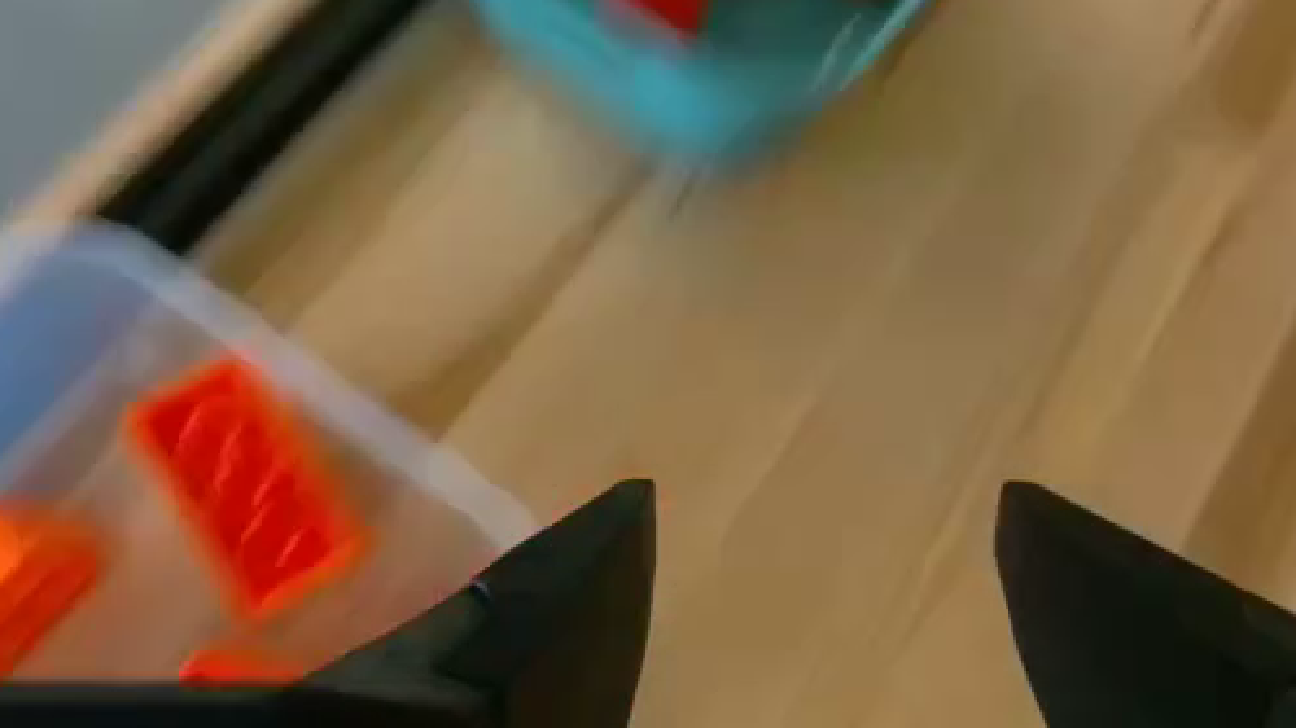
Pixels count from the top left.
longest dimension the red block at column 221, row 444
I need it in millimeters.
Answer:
65
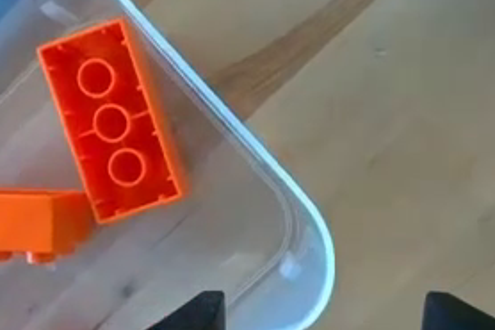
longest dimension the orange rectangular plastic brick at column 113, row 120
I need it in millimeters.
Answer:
64
